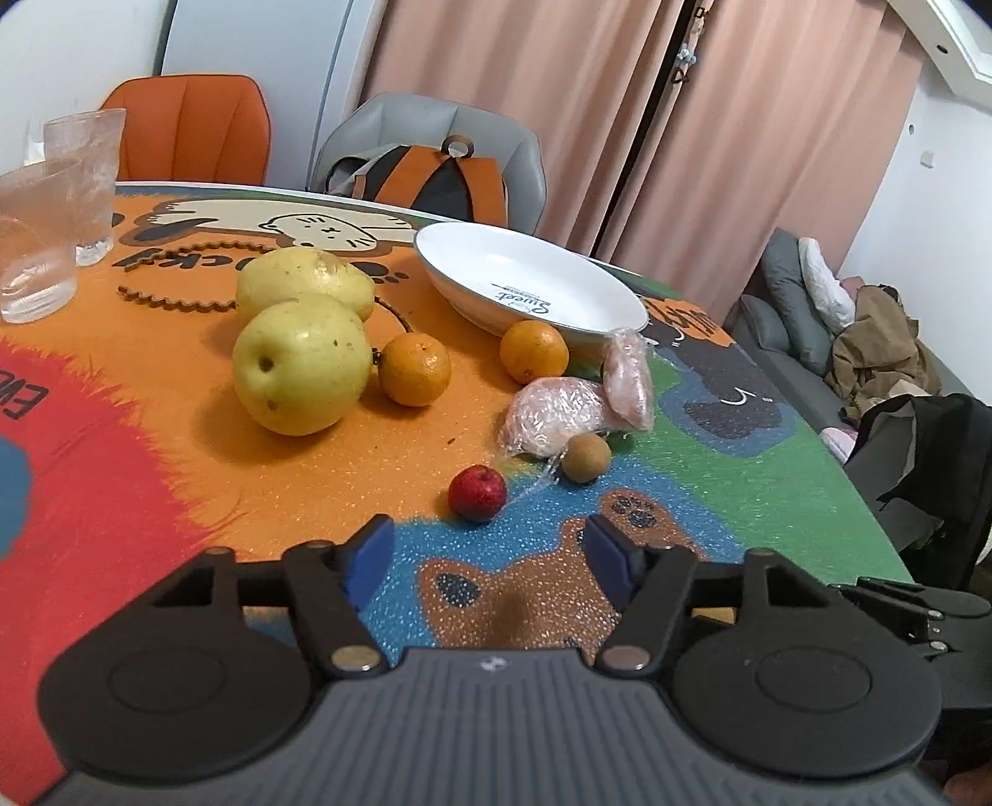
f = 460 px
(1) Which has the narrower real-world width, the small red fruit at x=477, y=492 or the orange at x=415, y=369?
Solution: the small red fruit
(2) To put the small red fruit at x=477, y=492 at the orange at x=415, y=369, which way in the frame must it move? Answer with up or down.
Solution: up
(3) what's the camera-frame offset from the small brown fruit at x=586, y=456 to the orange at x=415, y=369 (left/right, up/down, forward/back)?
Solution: left 8.7cm, up 4.4cm, back 0.3cm
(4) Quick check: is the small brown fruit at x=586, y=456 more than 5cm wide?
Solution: no
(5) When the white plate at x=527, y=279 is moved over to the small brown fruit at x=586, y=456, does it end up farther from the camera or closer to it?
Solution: closer
